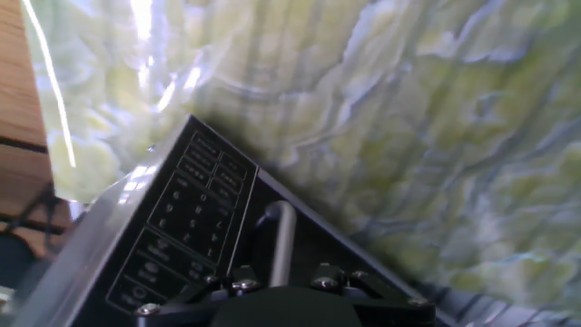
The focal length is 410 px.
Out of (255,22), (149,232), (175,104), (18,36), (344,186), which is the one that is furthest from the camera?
(18,36)

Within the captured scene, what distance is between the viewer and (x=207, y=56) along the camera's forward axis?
34.9 cm

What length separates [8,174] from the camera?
1.712 meters

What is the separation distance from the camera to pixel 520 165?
0.382 metres

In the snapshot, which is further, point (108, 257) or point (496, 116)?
point (496, 116)

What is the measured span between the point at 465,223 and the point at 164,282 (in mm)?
318

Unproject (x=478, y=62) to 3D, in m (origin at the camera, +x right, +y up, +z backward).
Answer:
(0.147, 0.078, -0.327)

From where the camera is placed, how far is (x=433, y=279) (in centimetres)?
49.2

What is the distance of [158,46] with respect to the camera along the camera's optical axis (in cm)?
34.8

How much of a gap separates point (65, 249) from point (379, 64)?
0.284m

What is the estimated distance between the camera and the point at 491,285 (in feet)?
1.599

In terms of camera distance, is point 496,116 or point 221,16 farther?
point 496,116

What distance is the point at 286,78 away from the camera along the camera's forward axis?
353mm

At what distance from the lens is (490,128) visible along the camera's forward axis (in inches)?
14.23

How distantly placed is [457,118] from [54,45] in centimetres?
35.4

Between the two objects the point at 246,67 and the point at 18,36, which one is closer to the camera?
the point at 246,67

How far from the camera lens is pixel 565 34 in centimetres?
30.7

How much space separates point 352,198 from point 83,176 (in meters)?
0.292

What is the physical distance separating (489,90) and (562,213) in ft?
0.555

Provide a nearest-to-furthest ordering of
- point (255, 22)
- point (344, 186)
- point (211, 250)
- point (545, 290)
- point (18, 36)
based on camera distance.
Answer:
point (211, 250) < point (255, 22) < point (344, 186) < point (545, 290) < point (18, 36)

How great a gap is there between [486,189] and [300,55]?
0.738 feet

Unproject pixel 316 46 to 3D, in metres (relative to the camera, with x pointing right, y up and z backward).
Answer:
(0.019, 0.092, -0.333)

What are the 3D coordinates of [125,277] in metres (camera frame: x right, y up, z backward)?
(-0.095, -0.066, -0.233)
